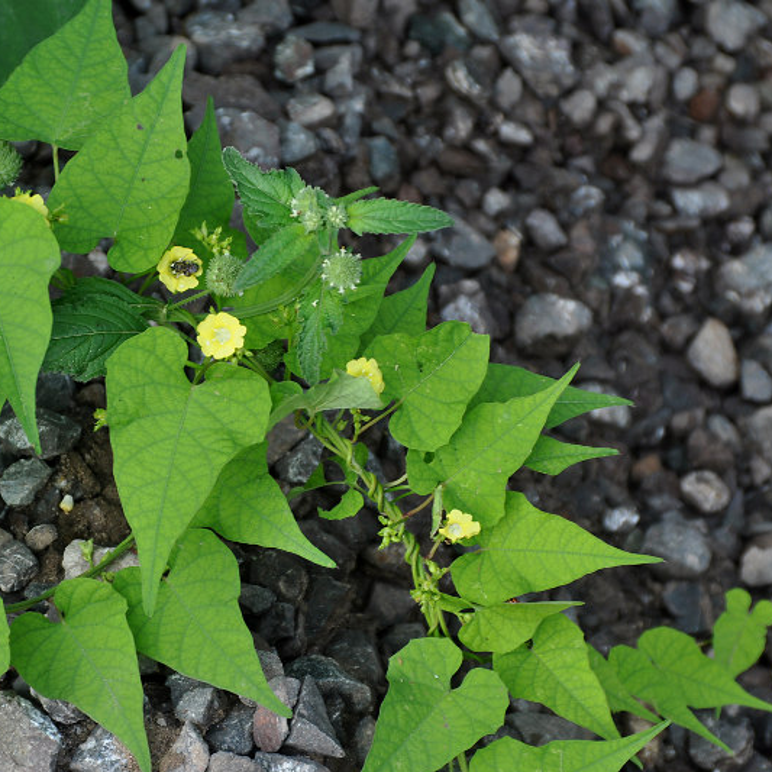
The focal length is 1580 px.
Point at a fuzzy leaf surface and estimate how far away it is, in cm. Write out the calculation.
Pixel: (174, 438)
Edges: (148, 611), (186, 345)
Size in pixels = √((186 - 148)² + (611 - 345)²) = 269 px
Actual size ≈ 6.0 cm
Distance from the camera = focal length · actual size / size in pixels = 1580 · 6.0 / 269 = 35.2 cm
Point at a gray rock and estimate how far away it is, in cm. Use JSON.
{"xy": [48, 433], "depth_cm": 41.6}
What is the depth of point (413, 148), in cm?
51.2
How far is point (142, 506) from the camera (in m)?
0.34
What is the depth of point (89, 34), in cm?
37.0
